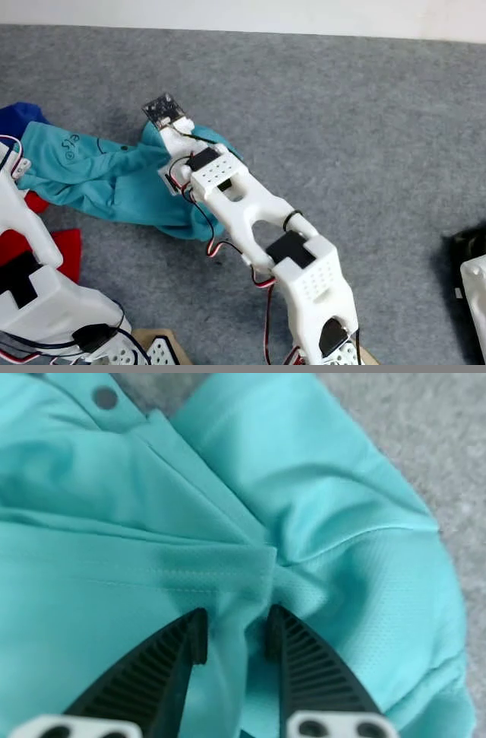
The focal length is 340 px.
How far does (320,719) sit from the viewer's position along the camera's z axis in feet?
0.245

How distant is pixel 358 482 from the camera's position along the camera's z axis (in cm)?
13.2

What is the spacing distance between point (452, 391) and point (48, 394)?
169 millimetres

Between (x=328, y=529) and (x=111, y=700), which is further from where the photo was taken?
(x=328, y=529)

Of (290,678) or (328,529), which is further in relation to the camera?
(328,529)

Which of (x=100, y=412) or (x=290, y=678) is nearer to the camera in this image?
(x=290, y=678)

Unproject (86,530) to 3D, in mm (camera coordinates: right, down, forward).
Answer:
(-64, -10, 135)

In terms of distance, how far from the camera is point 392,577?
123mm

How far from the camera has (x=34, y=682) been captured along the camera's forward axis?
12.7cm

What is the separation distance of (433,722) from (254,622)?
0.240ft

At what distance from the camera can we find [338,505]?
0.131 metres

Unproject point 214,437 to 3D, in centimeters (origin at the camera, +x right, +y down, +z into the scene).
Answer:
(-1.3, -4.7, 13.5)

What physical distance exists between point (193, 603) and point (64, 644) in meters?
0.051

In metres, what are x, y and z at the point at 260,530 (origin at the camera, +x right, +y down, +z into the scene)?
(0.005, -0.010, 0.131)

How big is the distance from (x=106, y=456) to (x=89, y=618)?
0.208 ft

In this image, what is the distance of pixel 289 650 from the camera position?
10.0cm

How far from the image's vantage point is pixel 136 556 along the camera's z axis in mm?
133

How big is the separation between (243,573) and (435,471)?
92mm

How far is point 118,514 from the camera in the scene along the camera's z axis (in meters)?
0.136

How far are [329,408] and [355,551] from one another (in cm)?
5.8

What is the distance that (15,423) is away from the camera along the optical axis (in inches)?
5.32
